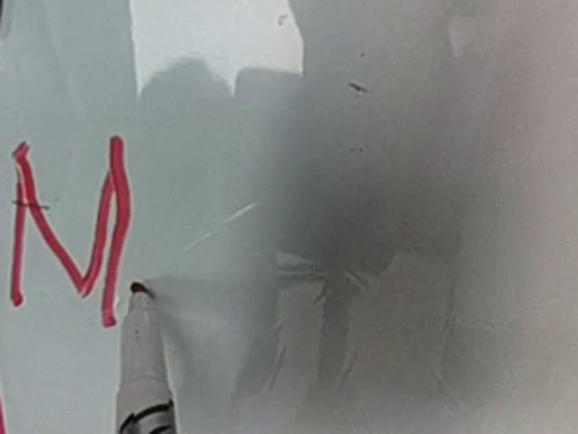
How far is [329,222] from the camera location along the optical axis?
12.8 centimetres

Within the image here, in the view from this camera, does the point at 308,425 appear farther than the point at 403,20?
Yes

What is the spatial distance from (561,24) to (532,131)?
2.0 cm

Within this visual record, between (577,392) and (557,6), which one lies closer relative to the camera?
(557,6)

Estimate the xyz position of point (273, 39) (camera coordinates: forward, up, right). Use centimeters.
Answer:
(11.5, 3.1, -0.2)

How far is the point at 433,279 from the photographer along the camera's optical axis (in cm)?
13.1

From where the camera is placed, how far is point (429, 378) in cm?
14.0

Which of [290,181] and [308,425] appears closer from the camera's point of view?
[290,181]

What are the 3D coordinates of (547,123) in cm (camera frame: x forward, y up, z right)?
(11.7, 1.6, 4.8)

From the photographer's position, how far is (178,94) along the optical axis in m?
0.12

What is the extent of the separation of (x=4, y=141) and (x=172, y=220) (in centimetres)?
3.8

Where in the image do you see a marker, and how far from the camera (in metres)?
(146, 415), 0.102 metres

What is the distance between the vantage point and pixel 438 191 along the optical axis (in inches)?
4.88

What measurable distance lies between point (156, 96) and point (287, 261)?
41 mm

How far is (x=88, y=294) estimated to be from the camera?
0.451ft

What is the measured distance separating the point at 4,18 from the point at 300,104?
0.06 meters

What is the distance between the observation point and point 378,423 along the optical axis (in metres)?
0.15

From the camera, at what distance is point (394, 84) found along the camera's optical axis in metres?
0.12
